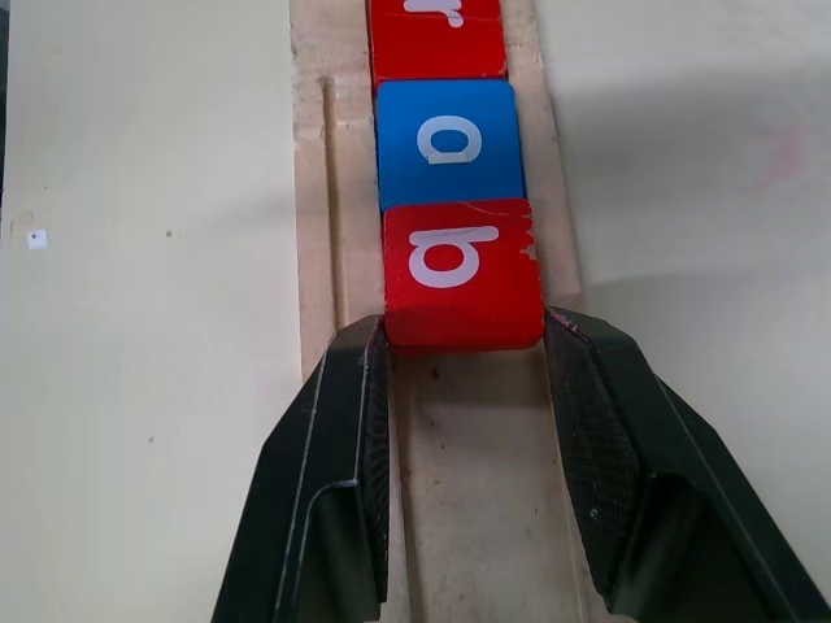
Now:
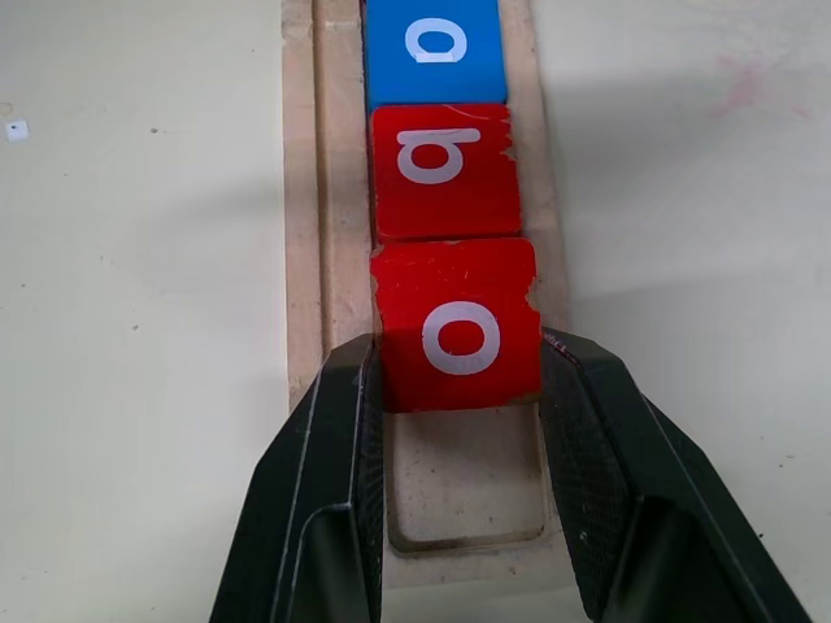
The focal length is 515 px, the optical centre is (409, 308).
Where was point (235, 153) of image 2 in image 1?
[248, 257]
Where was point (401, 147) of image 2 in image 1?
[416, 252]
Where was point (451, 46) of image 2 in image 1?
[465, 144]
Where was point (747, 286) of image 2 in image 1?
[788, 385]
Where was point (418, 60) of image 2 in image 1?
[431, 161]
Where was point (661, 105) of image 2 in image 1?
[686, 192]
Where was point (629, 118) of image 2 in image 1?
[652, 207]
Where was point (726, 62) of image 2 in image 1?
[752, 144]
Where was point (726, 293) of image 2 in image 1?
[765, 394]
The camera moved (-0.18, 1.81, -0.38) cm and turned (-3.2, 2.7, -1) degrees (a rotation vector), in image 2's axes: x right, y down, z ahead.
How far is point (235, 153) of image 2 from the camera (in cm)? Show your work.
Match in image 1: (248, 257)
Lens distortion: small
Without the rotation = (248, 257) rotated by (3.2, -2.7, 1) degrees = (221, 224)
Parallax in y = 224 - 153 = 71 px
Pixels from centre = 224 - 308 = -84 px
Depth = (focal length × move down - pixels from centre × move ahead) / parallax = (515 × 1.81 - (-84) × (-0.38)) / 71 = (932.15 - 31.92) / 71 = 900.23 / 71 = 12.7 cm
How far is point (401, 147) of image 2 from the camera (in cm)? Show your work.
Match in image 1: (416, 252)
Lens distortion: small
Without the rotation = (416, 252) rotated by (3.2, -2.7, 1) degrees = (393, 223)
Parallax in y = 223 - 147 = 76 px
Pixels from centre = 223 - 308 = -85 px
Depth = (focal length × move down - pixels from centre × move ahead) / parallax = (515 × 1.81 - (-85) × (-0.38)) / 76 = (932.15 - 32.3) / 76 = 899.85 / 76 = 11.8 cm
